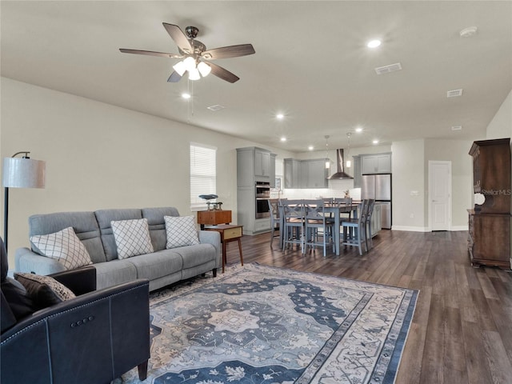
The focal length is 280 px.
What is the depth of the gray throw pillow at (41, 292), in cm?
144.9
